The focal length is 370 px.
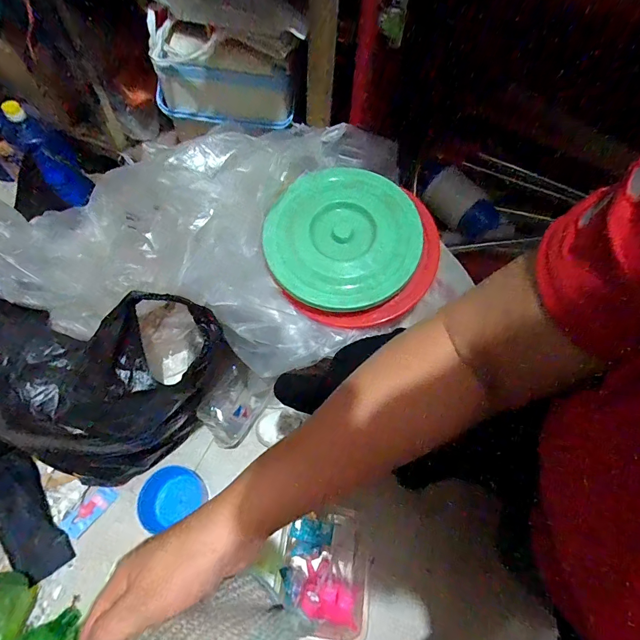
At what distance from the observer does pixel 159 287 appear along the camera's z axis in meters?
0.46

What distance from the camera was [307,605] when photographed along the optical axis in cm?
54.6

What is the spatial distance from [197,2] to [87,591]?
989 millimetres

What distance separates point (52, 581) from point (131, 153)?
88.4 cm

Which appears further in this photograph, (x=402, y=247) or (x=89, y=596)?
(x=89, y=596)

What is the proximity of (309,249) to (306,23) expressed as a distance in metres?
0.32

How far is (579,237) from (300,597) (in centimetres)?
60.3

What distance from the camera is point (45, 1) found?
28.16 inches

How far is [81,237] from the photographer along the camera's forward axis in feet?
1.85

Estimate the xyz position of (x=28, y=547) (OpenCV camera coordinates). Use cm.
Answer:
(-50.0, 38.9, 63.2)

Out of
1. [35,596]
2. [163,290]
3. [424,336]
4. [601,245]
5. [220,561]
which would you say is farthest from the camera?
[35,596]

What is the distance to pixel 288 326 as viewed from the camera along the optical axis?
521 millimetres

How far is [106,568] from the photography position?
2.104ft

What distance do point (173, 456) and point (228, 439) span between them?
5.25 inches

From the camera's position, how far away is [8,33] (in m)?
0.79

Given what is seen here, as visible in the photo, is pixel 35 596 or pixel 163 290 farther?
pixel 35 596

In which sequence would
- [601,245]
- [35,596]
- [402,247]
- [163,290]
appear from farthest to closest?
[35,596] → [402,247] → [163,290] → [601,245]

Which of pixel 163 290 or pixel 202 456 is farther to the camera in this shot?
pixel 202 456

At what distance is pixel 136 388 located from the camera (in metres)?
0.46

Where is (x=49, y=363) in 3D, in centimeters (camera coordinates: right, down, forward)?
(-34.7, 5.5, 47.4)

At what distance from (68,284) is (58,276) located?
1.08 inches

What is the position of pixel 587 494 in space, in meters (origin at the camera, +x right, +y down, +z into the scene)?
(0.199, 0.130, 0.276)

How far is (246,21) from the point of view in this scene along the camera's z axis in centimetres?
58.8
